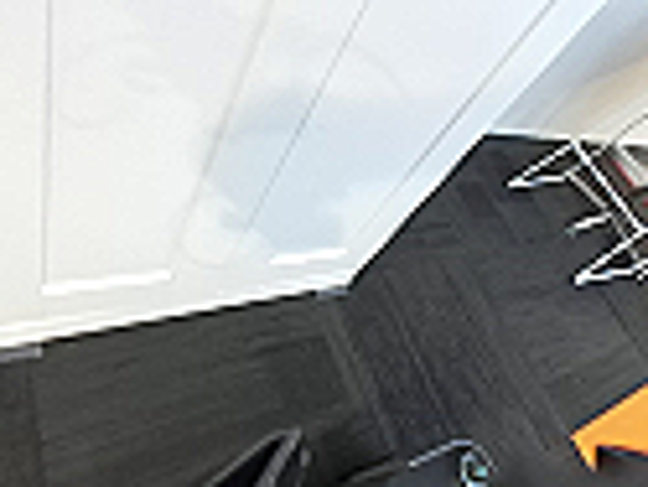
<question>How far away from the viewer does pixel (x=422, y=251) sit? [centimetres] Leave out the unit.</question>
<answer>146.1</answer>
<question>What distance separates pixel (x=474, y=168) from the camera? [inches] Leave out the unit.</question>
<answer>73.3</answer>
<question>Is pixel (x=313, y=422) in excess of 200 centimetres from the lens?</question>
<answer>No</answer>
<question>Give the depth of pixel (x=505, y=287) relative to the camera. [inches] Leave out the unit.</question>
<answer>60.1</answer>
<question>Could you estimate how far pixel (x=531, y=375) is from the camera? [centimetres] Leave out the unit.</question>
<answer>133.8</answer>
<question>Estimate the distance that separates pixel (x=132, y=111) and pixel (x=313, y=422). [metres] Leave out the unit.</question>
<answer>0.736</answer>
